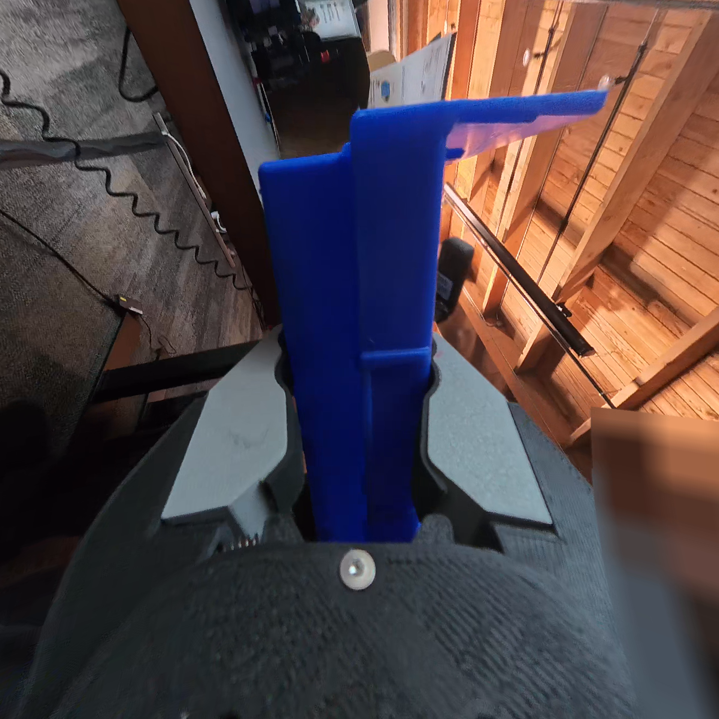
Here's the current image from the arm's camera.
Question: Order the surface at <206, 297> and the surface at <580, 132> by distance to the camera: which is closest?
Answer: the surface at <206, 297>

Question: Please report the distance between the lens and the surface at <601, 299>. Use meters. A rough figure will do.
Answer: 3.2 metres

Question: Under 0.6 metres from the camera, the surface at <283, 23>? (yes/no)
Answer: yes

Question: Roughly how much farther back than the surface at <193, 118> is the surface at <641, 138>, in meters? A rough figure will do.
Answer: 2.1 metres

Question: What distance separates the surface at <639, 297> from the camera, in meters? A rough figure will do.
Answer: 2.8 metres

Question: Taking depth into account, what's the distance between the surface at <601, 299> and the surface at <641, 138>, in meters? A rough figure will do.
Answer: 1.5 metres

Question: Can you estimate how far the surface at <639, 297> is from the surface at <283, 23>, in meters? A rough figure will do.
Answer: 3.7 metres

